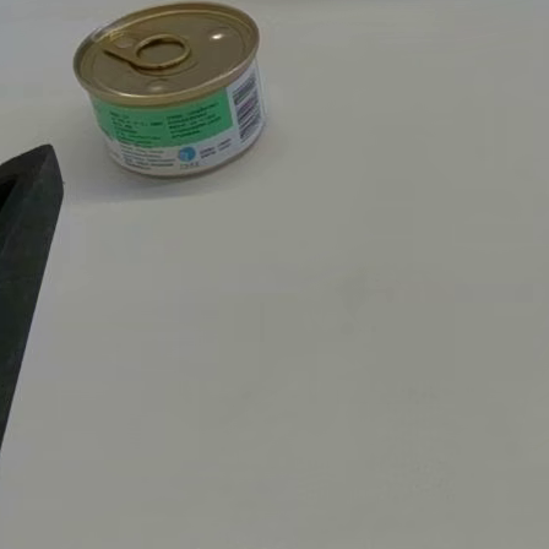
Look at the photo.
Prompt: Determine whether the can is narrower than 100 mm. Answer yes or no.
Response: yes

